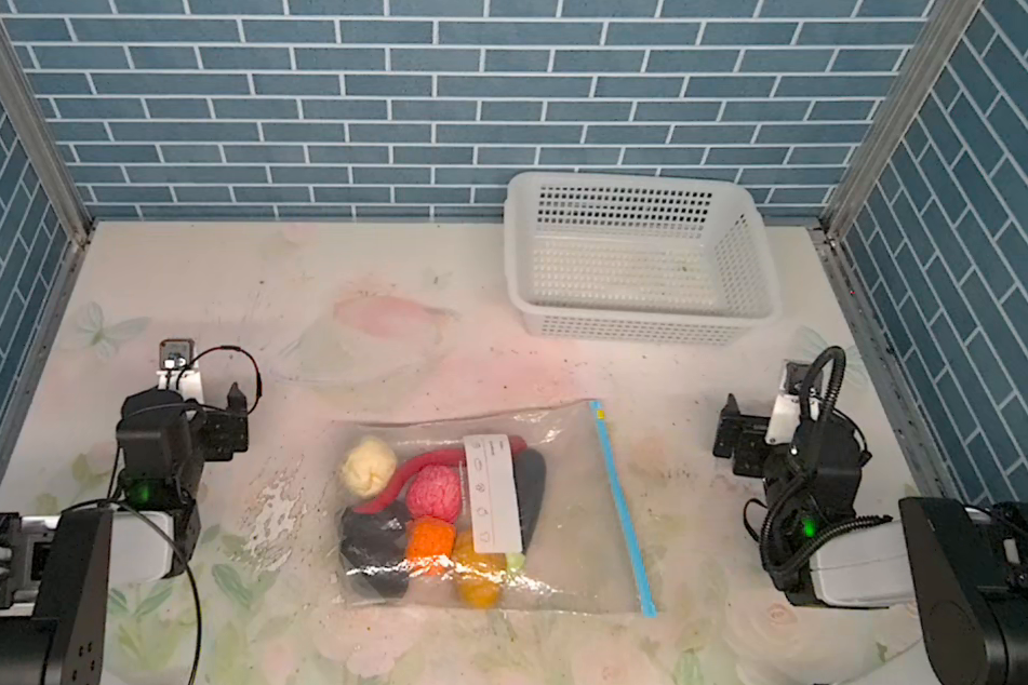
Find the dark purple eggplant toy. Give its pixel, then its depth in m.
(530, 478), 0.938 m
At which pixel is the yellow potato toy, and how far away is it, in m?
(479, 575), 0.825 m
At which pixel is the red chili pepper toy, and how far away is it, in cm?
(397, 487), 89.3 cm
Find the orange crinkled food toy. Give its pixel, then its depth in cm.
(429, 537), 86.2 cm
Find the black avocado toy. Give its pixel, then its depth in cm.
(373, 548), 83.0 cm
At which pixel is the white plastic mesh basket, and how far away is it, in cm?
(616, 257), 118.9 cm
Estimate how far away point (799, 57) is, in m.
1.048
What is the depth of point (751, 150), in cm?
117.1
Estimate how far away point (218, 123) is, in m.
1.126
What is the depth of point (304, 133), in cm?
114.1
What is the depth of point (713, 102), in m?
1.105
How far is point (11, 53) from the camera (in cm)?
103.1
